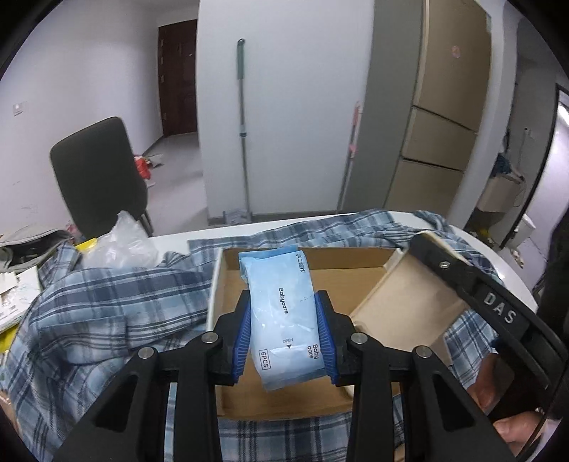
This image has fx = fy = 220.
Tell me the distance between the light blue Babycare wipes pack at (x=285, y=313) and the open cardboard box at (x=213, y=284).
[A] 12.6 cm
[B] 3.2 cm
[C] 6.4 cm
A

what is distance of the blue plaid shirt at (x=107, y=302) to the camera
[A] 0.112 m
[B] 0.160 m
B

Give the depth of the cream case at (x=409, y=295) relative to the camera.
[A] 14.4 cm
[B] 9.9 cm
A

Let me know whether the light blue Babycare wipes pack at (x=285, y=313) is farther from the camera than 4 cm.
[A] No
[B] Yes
B

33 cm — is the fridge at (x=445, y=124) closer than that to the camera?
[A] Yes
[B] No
B

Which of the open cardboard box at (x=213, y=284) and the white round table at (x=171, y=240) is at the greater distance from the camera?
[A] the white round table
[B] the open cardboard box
A

